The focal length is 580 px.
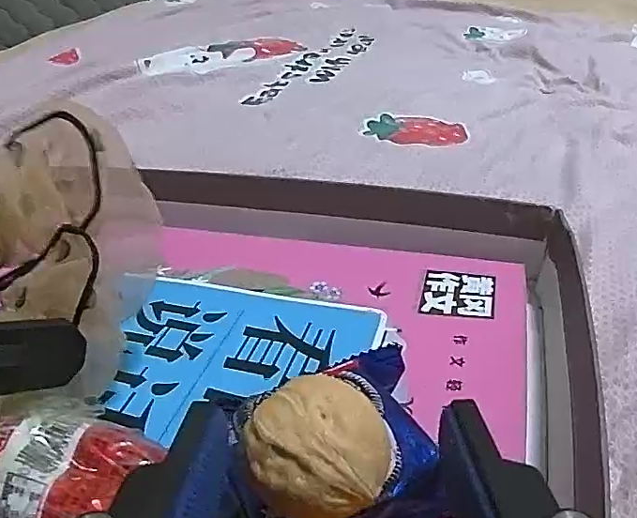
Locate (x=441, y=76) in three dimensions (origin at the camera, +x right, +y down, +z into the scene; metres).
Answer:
(0.114, -0.172, 0.514)

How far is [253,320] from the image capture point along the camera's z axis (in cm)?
23.5

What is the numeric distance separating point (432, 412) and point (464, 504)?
0.094 m

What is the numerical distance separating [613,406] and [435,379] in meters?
0.067

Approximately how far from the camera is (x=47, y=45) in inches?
27.76

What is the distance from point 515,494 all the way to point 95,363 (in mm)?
116

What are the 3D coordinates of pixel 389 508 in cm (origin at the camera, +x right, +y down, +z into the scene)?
(1.6, 5.8, 12.4)

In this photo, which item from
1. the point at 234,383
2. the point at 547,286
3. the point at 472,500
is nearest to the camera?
the point at 472,500

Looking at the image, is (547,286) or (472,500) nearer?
(472,500)

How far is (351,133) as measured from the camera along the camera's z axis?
41.3 centimetres

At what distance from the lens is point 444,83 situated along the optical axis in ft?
1.638

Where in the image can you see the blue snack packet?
(401, 447)

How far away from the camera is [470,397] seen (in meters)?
0.191

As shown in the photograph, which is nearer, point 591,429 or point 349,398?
point 349,398

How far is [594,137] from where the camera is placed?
0.401 meters

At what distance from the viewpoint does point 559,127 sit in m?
0.422

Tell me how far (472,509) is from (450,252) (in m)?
0.190

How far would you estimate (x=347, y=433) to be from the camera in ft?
0.380
